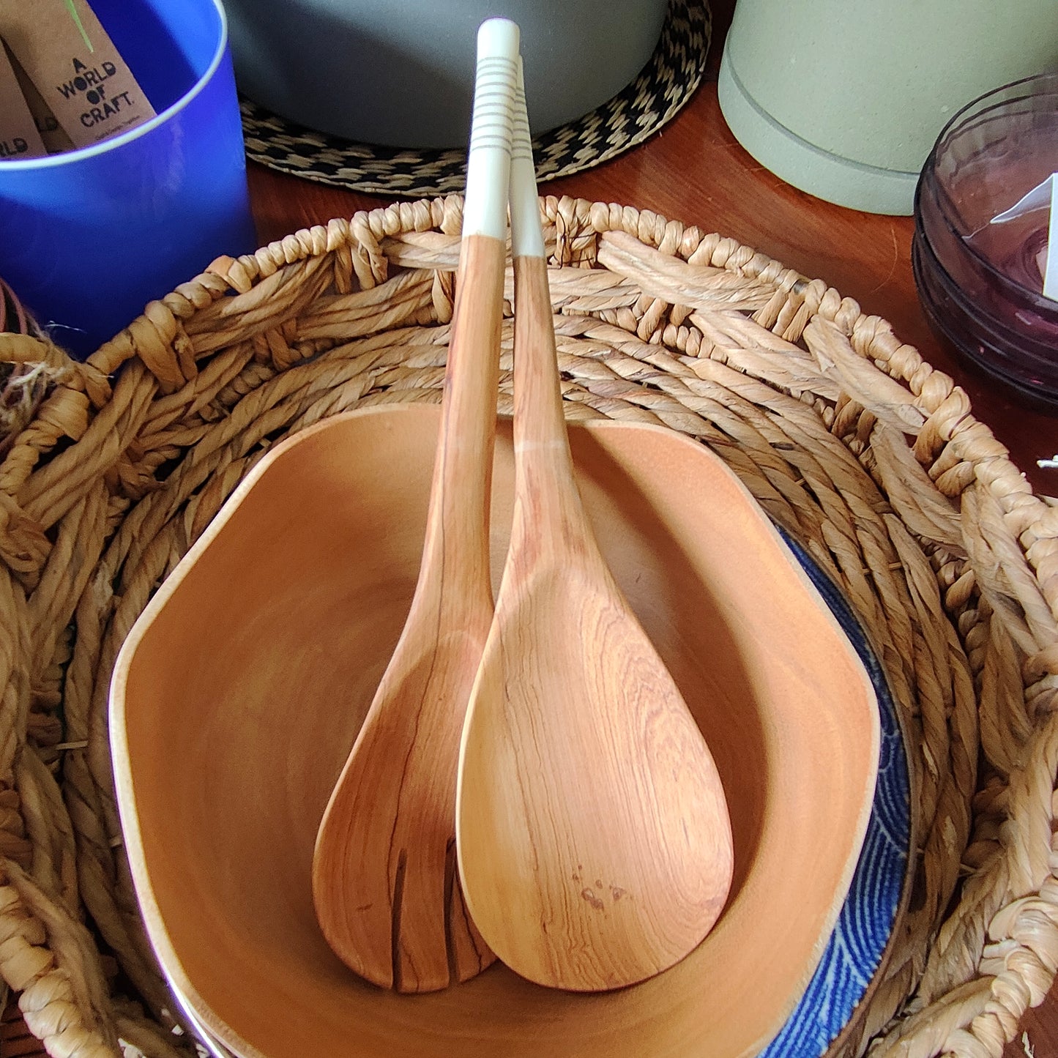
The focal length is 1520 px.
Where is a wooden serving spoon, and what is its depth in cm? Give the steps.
Pixel: (438, 641)
Opposite edges: (386, 982), (512, 26)
Span in the image = √((512 - 386)² + (982 - 26)²) = 964 px
Physical span ≈ 27.0 cm
Depth = focal length · physical span / span in the image = 1520 · 27.0 / 964 = 42.6 cm
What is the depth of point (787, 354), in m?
0.468
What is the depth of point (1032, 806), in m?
0.389
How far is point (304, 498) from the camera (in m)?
0.456
